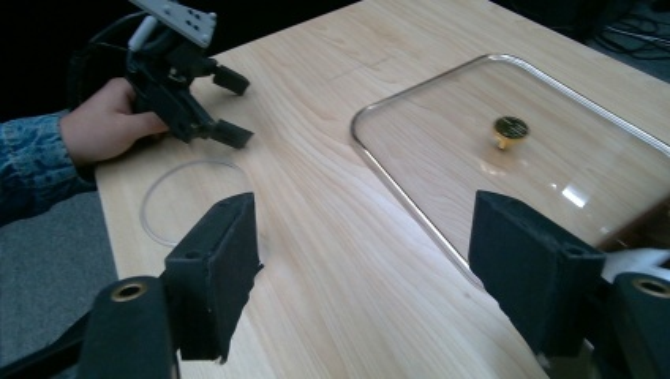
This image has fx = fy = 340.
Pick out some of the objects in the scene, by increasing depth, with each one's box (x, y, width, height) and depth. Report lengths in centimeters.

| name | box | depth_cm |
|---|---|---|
| gold knob | [493, 117, 36, 33] | 32.8 |
| clear plastic tray | [351, 55, 319, 218] | 33.4 |

